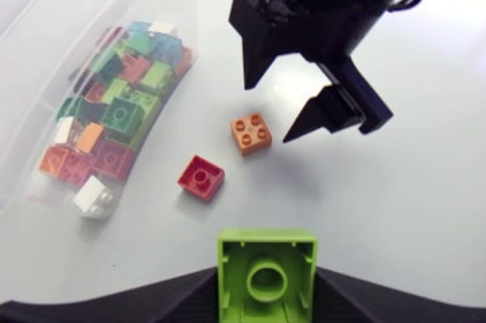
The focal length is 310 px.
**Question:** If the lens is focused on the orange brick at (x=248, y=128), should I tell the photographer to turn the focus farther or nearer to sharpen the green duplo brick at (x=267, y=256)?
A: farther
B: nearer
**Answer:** B

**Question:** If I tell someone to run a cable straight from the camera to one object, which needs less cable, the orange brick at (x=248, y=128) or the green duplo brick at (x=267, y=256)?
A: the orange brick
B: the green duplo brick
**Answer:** B

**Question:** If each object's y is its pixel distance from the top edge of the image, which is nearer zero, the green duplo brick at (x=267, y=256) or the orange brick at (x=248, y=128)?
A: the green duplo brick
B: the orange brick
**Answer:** B

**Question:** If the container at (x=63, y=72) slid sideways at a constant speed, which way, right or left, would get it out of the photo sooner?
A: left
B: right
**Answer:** A

